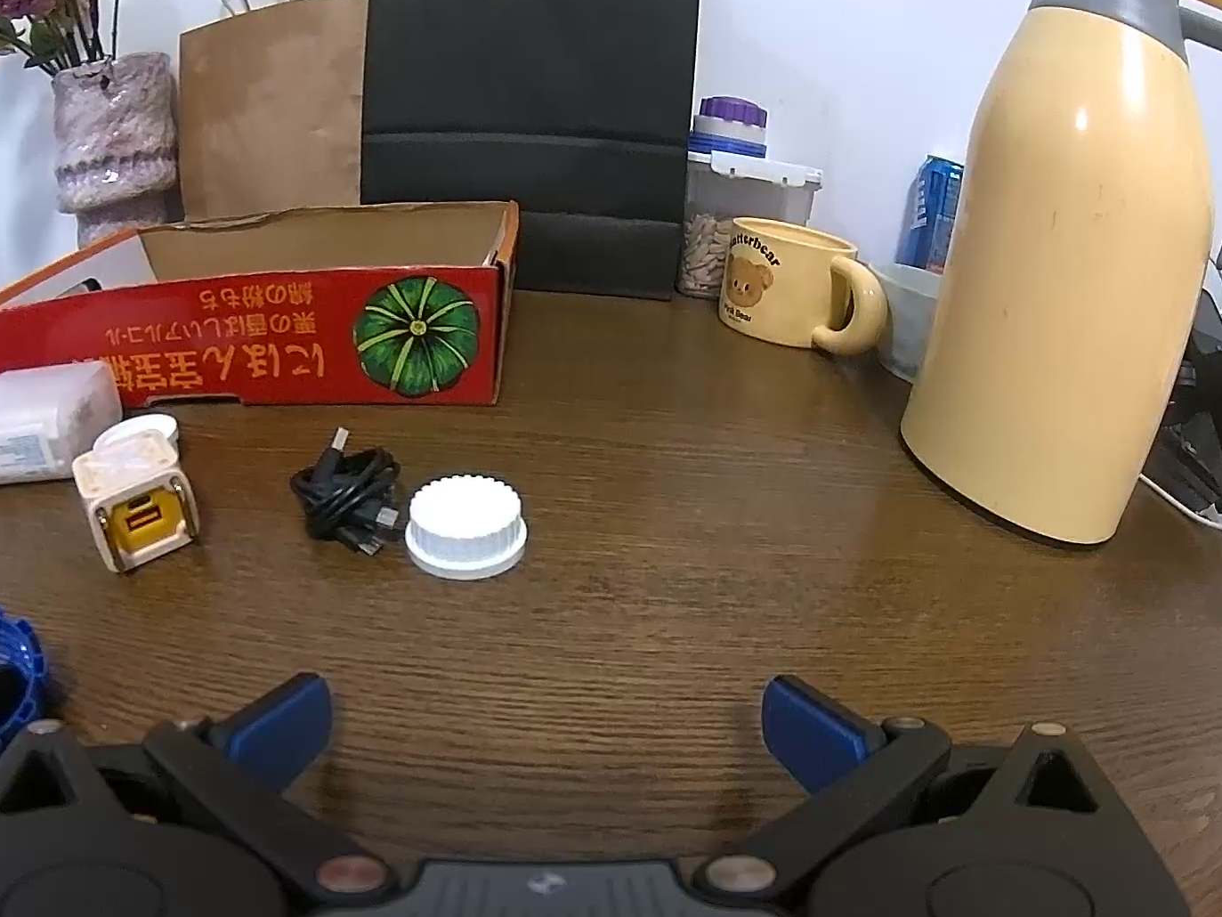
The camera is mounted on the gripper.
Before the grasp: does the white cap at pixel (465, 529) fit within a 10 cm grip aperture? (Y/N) Y.
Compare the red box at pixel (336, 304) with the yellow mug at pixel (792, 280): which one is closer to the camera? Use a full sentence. In the comparison between the red box at pixel (336, 304) and the yellow mug at pixel (792, 280), the closer to the camera is the red box.
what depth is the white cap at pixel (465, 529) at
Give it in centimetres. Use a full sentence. The white cap at pixel (465, 529) has a depth from the camera of 21.0 cm.
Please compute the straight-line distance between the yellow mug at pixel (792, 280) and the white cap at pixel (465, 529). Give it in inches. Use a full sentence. The Euclidean distance from the yellow mug at pixel (792, 280) to the white cap at pixel (465, 529) measures 12.6 in.
